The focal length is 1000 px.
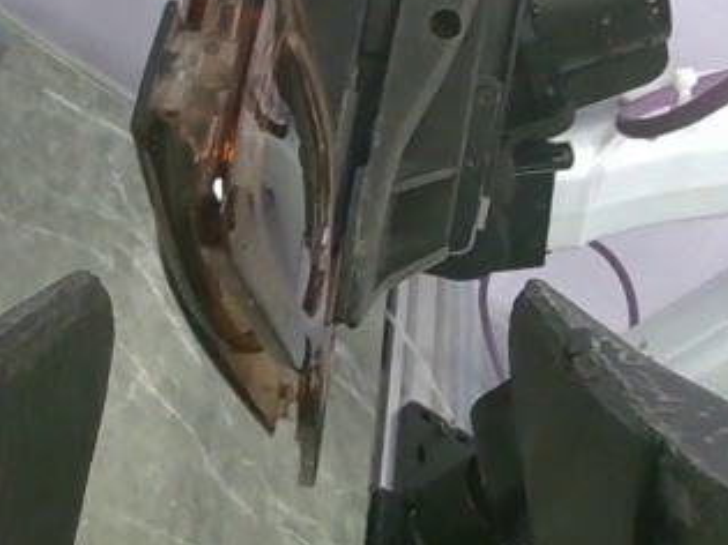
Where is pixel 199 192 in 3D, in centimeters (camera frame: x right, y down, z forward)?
(-1.9, -0.9, 11.4)

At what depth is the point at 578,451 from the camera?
0.105 meters

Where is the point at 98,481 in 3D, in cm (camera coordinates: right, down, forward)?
(-14.3, 11.1, 54.4)

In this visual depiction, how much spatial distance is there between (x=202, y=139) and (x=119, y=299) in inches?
21.02

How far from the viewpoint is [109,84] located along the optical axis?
740 millimetres

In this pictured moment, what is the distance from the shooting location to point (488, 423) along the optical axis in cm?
61.1

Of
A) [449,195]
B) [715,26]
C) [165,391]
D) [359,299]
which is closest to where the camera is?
[359,299]

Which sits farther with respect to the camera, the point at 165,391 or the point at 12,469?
the point at 165,391

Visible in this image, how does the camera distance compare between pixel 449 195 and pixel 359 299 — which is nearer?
pixel 359 299

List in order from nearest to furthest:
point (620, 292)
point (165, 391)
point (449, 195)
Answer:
point (449, 195) → point (165, 391) → point (620, 292)

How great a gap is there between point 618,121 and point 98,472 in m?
0.335

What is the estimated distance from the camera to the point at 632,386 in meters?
0.100

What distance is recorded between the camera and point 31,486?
11.1cm

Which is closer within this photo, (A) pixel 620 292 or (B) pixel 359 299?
(B) pixel 359 299

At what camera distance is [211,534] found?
1.879 feet

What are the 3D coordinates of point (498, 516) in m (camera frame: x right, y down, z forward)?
(0.080, 0.144, 0.615)

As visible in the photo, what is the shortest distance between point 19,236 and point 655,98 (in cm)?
39.0

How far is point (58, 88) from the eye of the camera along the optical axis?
70.3 centimetres

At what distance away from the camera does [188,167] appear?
0.113m

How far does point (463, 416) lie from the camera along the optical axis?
0.788m

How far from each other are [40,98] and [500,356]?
433 millimetres

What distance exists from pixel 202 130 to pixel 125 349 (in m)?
0.514
